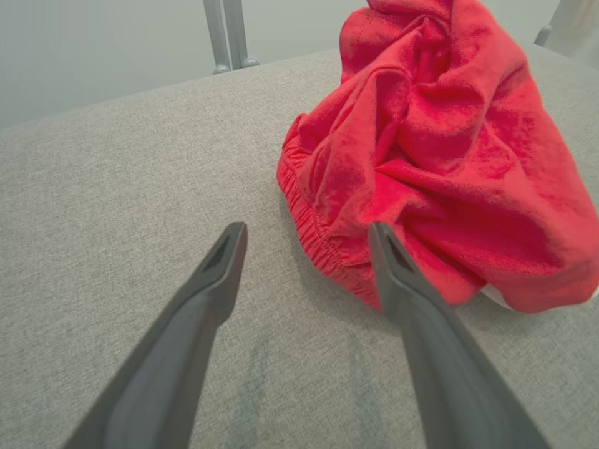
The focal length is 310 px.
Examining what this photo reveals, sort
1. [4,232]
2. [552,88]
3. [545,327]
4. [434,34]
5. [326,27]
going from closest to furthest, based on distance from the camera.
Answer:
[434,34] < [545,327] < [4,232] < [552,88] < [326,27]

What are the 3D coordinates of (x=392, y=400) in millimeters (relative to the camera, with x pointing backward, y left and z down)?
(-149, -45, 85)

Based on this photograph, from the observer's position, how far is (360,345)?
16.1 cm

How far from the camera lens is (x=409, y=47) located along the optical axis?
12.7cm

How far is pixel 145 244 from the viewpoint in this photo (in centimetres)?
19.1

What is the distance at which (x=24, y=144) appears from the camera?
266 millimetres

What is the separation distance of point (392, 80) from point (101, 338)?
18.7 centimetres

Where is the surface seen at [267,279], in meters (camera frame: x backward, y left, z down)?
(-0.179, 0.019, 0.032)

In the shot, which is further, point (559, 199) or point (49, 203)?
point (49, 203)

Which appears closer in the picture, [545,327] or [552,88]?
[545,327]

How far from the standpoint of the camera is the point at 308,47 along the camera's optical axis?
0.715 metres

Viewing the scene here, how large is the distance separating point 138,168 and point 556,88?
45.7cm

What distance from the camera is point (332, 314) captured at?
6.65 inches

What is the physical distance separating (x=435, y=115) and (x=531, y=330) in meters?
0.139

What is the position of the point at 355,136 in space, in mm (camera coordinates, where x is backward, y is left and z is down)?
(-118, -22, -35)

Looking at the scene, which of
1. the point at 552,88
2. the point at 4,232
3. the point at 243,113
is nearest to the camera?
the point at 4,232

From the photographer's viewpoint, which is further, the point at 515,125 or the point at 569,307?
the point at 569,307

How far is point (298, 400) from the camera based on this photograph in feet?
0.480

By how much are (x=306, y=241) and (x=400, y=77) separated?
8.3cm

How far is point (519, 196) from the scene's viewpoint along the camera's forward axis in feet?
0.408

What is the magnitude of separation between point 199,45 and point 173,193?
1.717 feet

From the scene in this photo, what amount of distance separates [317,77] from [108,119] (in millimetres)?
223

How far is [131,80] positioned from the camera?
0.580 m
